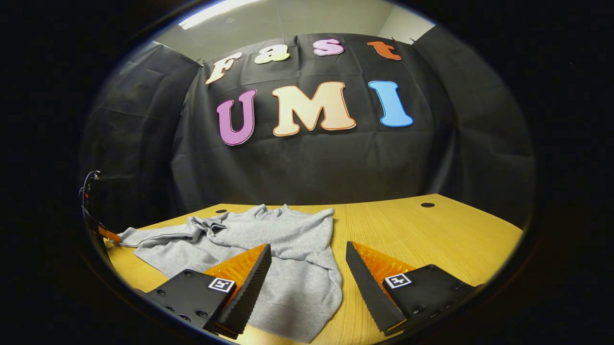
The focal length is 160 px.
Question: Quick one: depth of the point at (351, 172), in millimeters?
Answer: 656 mm

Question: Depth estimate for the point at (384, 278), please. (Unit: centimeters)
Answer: 6.7 cm

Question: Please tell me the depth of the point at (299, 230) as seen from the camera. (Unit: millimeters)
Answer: 375 mm

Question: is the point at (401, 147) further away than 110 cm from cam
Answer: no

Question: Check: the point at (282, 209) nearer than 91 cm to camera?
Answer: yes

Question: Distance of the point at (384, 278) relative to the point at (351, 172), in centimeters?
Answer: 61.3 cm

